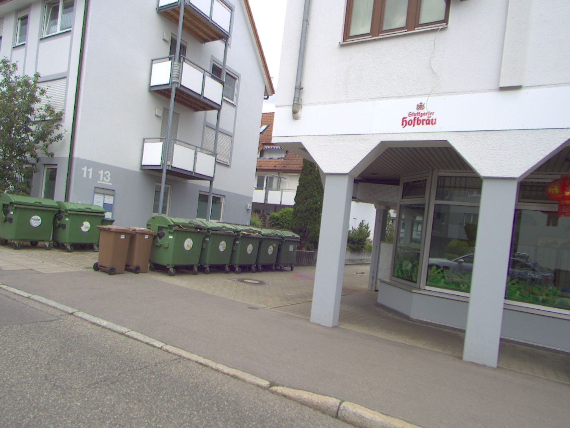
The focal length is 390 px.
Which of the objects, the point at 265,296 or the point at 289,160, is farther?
the point at 289,160

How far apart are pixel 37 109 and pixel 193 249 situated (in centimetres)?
867

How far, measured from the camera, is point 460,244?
41.1 feet

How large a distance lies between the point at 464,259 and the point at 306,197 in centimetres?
850

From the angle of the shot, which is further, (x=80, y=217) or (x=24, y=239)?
(x=80, y=217)

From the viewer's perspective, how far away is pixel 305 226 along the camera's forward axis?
1931 centimetres

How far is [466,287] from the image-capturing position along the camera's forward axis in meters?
7.70

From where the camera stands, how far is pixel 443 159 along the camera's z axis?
23.2ft

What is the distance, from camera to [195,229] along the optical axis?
33.6 ft

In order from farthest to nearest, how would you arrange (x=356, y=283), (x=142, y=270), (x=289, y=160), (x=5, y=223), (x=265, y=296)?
(x=289, y=160) > (x=356, y=283) > (x=5, y=223) > (x=142, y=270) > (x=265, y=296)

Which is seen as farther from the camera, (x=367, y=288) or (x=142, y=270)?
(x=367, y=288)

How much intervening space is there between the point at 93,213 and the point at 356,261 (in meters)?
16.6

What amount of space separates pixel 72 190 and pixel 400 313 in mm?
10546

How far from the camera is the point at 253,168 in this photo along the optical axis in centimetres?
2075

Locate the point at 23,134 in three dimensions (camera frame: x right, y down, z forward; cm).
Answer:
(-810, -238, 1186)

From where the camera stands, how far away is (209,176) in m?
15.6

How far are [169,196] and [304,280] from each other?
7.01 metres

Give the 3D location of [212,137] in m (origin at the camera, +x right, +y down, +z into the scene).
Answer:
(-3.35, -3.38, 17.89)

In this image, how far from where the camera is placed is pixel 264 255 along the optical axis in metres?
13.1

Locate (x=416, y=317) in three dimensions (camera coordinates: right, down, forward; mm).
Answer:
(2680, 2032, 7880)

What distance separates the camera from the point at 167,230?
9.64 m

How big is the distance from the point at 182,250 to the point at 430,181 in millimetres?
6084

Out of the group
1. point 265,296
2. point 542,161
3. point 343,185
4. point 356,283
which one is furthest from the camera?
point 356,283
